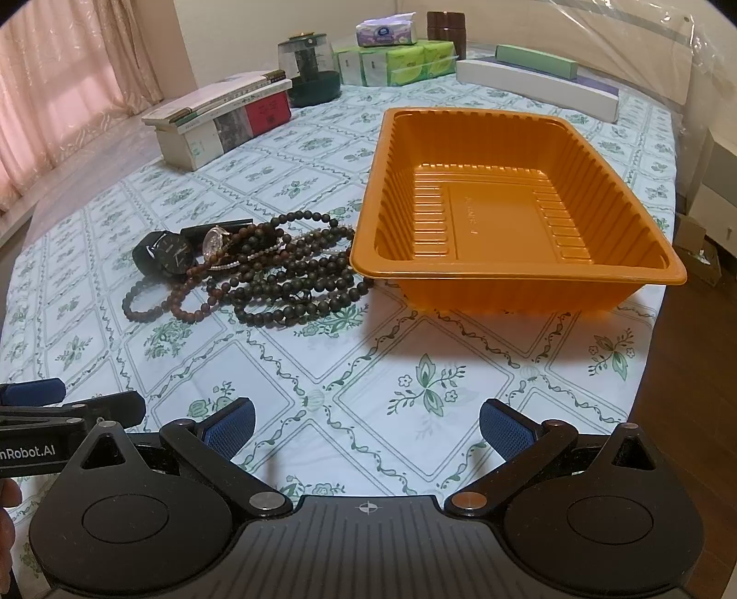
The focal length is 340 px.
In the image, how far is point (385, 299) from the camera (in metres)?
0.237

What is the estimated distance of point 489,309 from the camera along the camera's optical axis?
0.215m

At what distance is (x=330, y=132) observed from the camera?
0.462 meters

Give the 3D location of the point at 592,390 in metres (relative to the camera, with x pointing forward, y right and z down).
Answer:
(0.173, 0.136, 0.043)

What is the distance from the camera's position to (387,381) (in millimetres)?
197

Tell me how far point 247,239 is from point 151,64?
1.947 m

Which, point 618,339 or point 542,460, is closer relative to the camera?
point 542,460

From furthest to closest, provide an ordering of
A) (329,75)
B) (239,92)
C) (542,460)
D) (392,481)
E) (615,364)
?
(329,75) → (239,92) → (615,364) → (392,481) → (542,460)

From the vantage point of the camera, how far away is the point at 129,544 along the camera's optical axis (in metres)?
0.036

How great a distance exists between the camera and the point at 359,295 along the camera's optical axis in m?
0.237

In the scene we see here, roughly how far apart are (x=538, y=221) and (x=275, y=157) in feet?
1.147

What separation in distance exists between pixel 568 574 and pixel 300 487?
0.151 meters

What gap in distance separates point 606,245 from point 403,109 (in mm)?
242

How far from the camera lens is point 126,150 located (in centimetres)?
71.1

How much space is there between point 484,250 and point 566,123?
20.4 cm

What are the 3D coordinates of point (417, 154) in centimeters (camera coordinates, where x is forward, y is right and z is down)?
(34.3, 5.5, -18.0)

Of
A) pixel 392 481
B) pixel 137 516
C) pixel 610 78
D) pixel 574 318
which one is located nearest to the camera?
pixel 137 516

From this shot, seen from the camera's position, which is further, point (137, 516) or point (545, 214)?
point (545, 214)

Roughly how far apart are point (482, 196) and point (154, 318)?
32.0 cm

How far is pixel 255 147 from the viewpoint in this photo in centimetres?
47.3

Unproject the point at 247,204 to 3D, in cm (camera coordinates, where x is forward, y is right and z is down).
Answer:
(35.2, -13.3, -12.7)

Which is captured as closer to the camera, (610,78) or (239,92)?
(239,92)

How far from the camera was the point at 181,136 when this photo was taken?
0.425 metres
